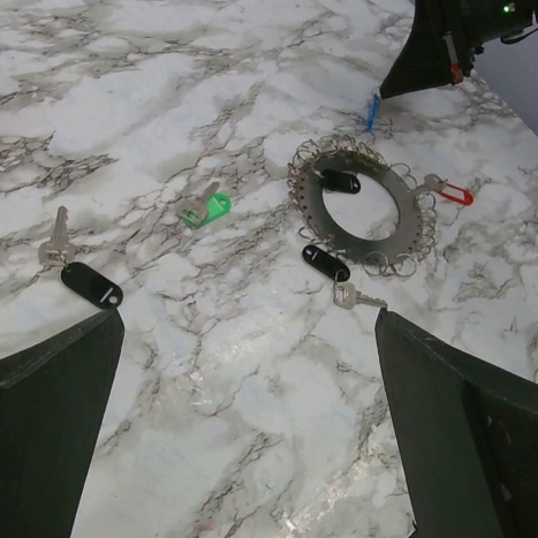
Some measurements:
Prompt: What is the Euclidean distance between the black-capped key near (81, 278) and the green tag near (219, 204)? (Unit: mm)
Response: 135mm

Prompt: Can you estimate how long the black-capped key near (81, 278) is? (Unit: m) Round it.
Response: 0.05m

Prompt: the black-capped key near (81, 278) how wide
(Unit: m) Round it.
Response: 0.02m

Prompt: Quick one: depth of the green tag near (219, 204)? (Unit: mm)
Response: 404mm

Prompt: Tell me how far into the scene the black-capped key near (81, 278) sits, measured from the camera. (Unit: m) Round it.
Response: 0.33m

